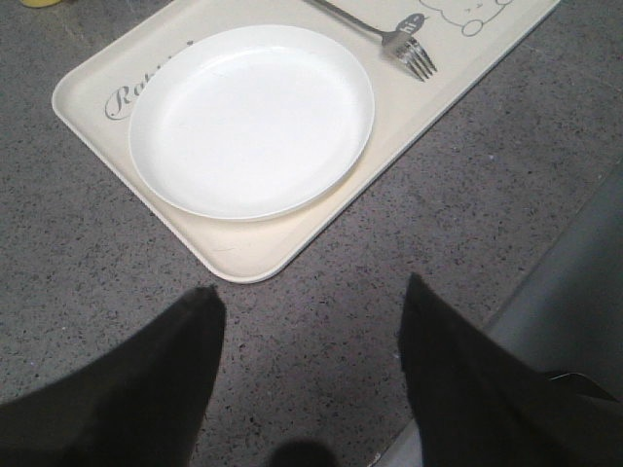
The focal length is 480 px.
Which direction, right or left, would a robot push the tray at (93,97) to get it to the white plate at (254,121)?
Right.
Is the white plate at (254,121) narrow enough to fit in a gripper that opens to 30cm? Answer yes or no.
Yes.
